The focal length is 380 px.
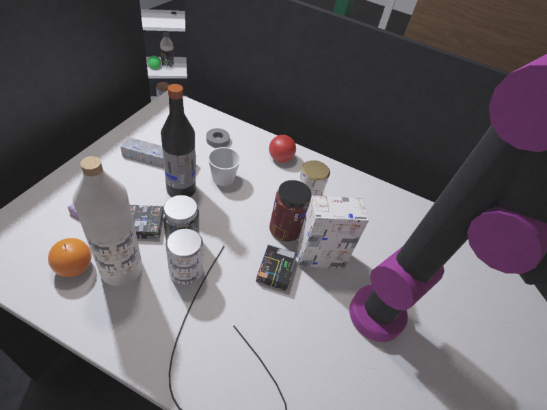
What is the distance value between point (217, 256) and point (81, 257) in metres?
0.281

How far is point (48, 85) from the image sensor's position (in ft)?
3.205

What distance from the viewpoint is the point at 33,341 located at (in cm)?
136.9

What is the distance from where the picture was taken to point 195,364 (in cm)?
72.6

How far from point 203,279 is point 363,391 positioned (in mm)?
394

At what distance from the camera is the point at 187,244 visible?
76.9cm

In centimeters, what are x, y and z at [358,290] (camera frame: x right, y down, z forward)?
(18.7, 18.9, 84.5)

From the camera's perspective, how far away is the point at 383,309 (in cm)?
76.0

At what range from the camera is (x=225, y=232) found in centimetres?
93.9

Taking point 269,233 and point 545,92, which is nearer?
point 545,92

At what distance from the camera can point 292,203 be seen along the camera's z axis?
2.761 feet

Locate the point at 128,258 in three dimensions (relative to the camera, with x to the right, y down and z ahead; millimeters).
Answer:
(-286, 106, 758)

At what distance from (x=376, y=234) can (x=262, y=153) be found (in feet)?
1.336

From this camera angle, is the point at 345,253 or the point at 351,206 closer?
the point at 351,206

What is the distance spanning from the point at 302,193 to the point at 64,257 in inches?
19.89

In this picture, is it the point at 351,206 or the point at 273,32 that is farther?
the point at 273,32

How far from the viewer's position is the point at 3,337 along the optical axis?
1.218 m

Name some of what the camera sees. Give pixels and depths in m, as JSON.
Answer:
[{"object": "bottle", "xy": [178, 147], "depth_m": 0.859}, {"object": "jar", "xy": [290, 210], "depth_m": 0.853}, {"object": "box", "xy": [147, 221], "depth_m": 0.896}]
